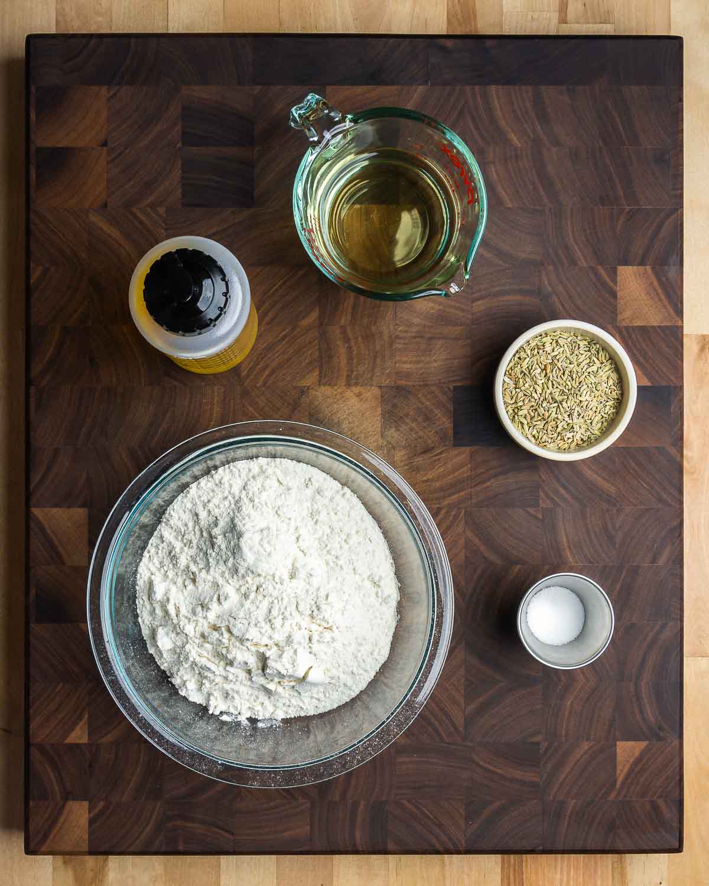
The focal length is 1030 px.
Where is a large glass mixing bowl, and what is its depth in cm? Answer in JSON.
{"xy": [295, 735], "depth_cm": 60.9}
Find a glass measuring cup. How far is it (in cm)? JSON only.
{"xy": [387, 200], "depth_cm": 62.1}
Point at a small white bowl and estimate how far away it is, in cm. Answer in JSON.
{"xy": [622, 409], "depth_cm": 61.8}
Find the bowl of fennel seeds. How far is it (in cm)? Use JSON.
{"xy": [565, 389], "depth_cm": 61.8}
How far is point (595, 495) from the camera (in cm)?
63.7
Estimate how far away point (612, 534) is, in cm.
63.7
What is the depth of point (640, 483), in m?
0.637
